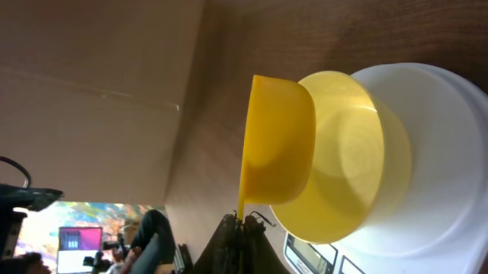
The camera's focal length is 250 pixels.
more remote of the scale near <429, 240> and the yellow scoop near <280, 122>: The scale.
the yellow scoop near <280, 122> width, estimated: 28 mm.
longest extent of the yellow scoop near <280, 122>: 54 mm.
